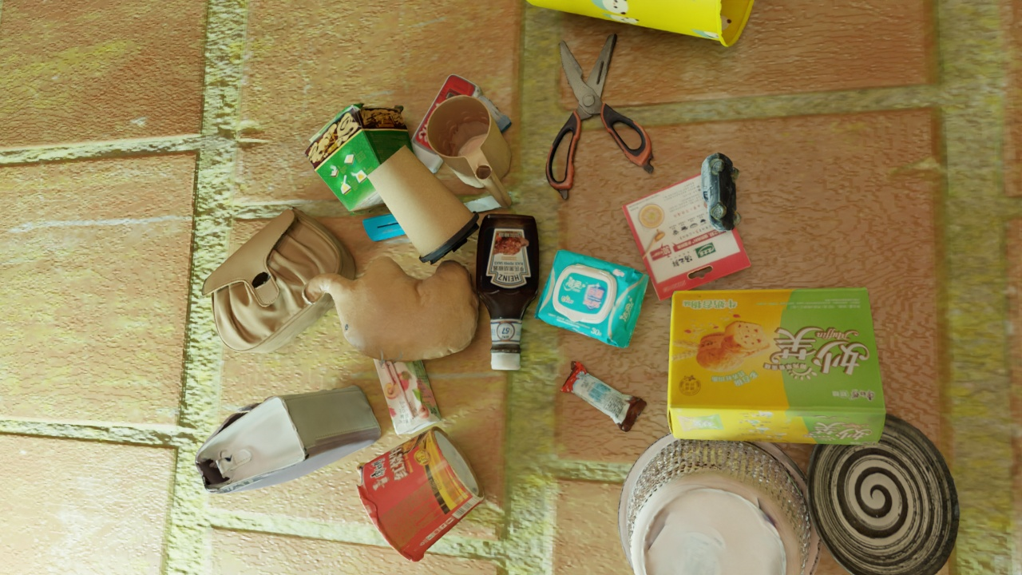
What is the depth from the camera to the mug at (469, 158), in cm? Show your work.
Edge pixels: (434, 110), (510, 203)
Real size parallel to the image plane ≈ 15.2 cm
Apparent size = √((510 − 434)² + (203 − 110)²) = 120 px
Focal length ≈ 730 px
Distance from the camera = focal length × real size ÷ apparent size = 730 × 15.2 ÷ 120 = 92.5 cm
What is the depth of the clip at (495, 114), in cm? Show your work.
Edge pixels: (479, 95), (504, 132)
Real size parallel to the image plane ≈ 6.0 cm
Apparent size = √((504 − 479)² + (132 − 95)²) = 45 px
Distance from the camera = focal length × real size ÷ apparent size = 730 × 6.0 ÷ 45 = 97.3 cm
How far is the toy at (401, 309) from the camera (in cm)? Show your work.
Edge pixels: (304, 300), (478, 300)
Real size parallel to the image plane ≈ 21.9 cm
Apparent size = 478 − 304 = 174 px
Distance from the camera = focal length × real size ÷ apparent size = 730 × 21.9 ÷ 174 = 91.9 cm
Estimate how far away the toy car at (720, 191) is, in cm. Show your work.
Edge pixels: (718, 152), (720, 231)
Real size parallel to the image plane ≈ 8.9 cm
Apparent size = √((720 − 718)² + (231 − 152)²) = 79 px
Distance from the camera = focal length × real size ÷ apparent size = 730 × 8.9 ÷ 79 = 82.2 cm
